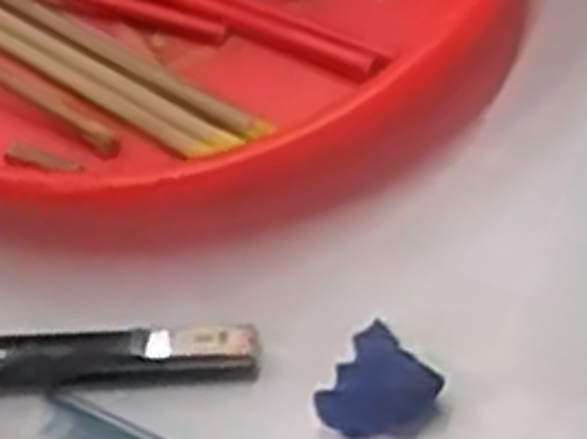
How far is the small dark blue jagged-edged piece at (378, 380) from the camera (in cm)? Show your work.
Edges: (389, 328), (323, 425)
Real span ≈ 3.2 cm
Apparent span = √((389 − 323)² + (425 − 328)²) = 117 px
Focal length ≈ 1430 px
Depth = focal length × real span / apparent span = 1430 × 3.2 / 117 = 39.1 cm
